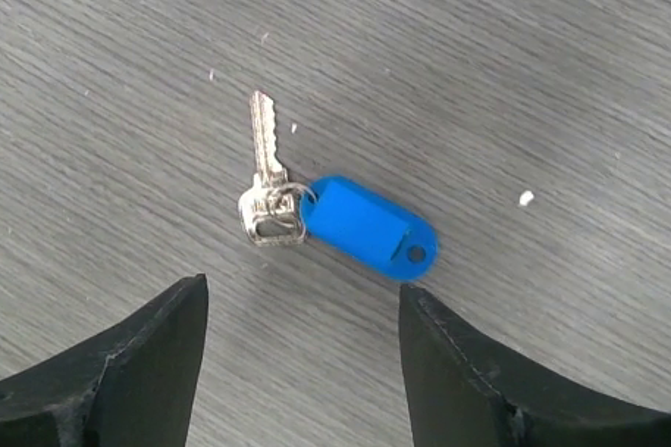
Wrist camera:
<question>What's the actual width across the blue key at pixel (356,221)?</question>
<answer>2 centimeters</answer>
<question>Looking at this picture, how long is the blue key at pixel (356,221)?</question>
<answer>5 centimeters</answer>
